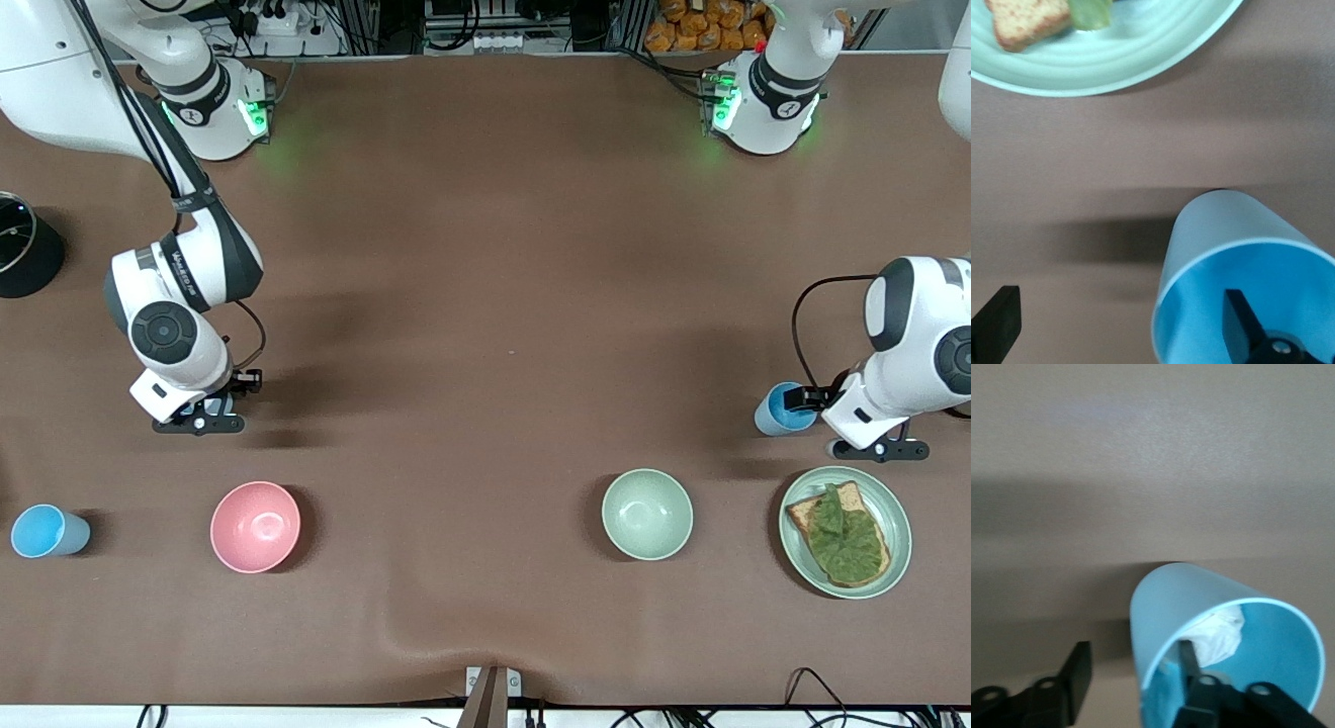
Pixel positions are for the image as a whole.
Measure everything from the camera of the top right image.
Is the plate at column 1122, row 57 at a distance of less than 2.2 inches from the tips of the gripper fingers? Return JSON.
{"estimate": false}
